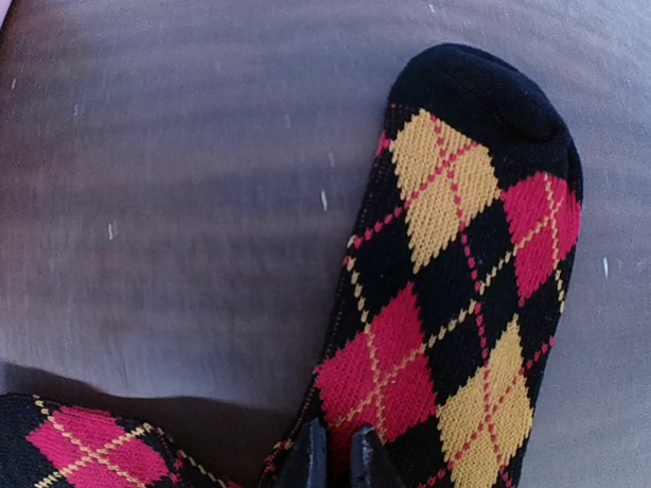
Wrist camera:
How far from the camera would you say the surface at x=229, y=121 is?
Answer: 106 millimetres
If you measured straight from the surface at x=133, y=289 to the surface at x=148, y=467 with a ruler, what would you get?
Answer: 53 millimetres
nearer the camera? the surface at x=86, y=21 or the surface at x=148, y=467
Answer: the surface at x=148, y=467
